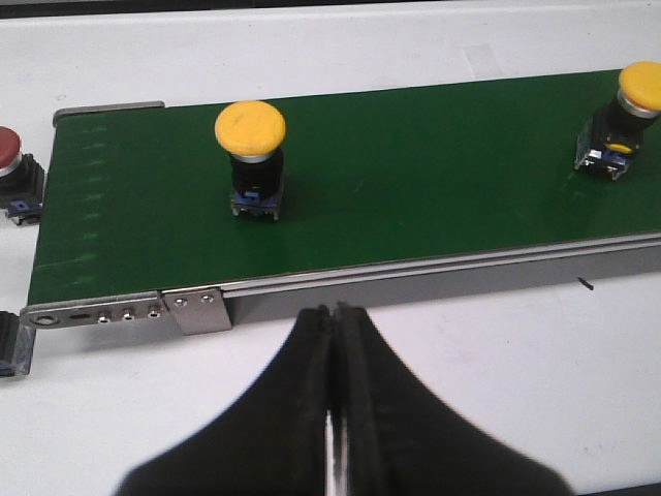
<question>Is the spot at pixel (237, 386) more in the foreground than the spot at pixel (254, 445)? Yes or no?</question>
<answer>no</answer>
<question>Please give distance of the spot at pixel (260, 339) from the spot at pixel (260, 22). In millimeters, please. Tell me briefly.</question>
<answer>roughly 348 mm</answer>
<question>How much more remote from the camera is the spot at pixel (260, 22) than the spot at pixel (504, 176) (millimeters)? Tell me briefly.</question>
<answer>184 mm, approximately.</answer>
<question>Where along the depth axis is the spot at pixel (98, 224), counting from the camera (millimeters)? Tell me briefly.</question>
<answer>Estimated at 324 mm.</answer>
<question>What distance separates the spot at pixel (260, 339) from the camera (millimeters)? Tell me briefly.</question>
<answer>The depth is 363 mm.</answer>
